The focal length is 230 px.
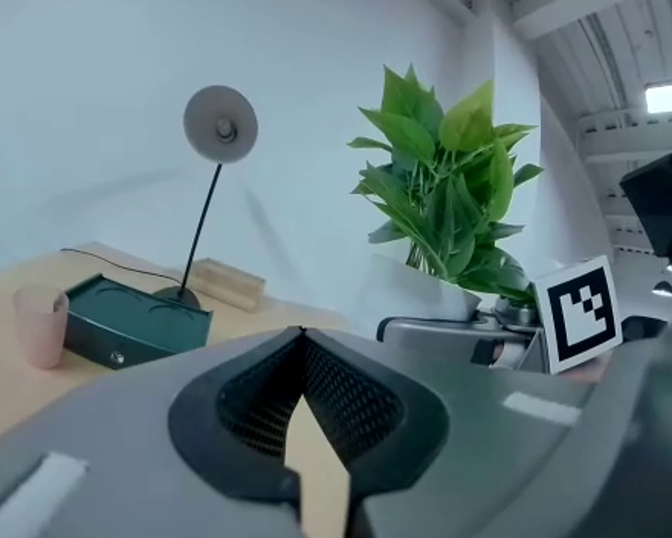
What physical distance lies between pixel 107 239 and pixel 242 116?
2.212 ft

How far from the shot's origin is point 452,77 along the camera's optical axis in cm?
92.8

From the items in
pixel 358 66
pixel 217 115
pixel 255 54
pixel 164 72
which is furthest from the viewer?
pixel 358 66

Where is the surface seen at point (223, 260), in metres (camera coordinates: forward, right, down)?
(0.737, -0.384, -0.019)

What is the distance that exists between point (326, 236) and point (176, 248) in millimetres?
540

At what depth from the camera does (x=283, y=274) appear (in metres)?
0.834

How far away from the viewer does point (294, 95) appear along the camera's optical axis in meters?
0.671

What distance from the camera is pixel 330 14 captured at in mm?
611

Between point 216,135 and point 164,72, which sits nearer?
point 216,135

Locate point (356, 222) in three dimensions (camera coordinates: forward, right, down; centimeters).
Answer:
(90.0, 8.4, -18.1)

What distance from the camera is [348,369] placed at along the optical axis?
78 millimetres

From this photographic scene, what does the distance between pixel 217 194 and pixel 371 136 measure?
0.642m

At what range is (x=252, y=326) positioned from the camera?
585mm

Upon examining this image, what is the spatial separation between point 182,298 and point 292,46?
0.954m

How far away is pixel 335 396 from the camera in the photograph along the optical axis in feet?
0.283

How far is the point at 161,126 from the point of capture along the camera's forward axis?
1.722 ft

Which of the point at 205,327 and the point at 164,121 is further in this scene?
the point at 164,121

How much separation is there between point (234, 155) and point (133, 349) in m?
0.369

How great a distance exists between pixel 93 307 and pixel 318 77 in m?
0.963

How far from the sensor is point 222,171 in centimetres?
65.5

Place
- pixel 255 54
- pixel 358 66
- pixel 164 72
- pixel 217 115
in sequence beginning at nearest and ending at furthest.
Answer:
pixel 217 115, pixel 164 72, pixel 255 54, pixel 358 66

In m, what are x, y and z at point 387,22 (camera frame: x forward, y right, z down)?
(0.711, 0.302, -1.126)
